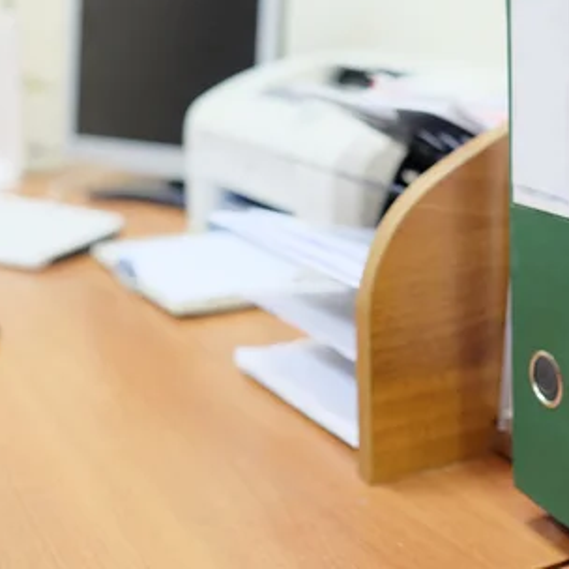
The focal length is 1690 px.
Query: Longest side of the printer — how long? Answer in a sentence.
Result: The longest visible dimension of the printer is 0.29 m.
Query: What is the distance between the camera and the printer? Answer in a sentence.
Result: The photo places the printer at a depth of 1.40 m.
Query: How far is the computer monitor from me, looking through this camera? Answer in a sentence.
Result: The computer monitor sits 1.86 m from the camera.
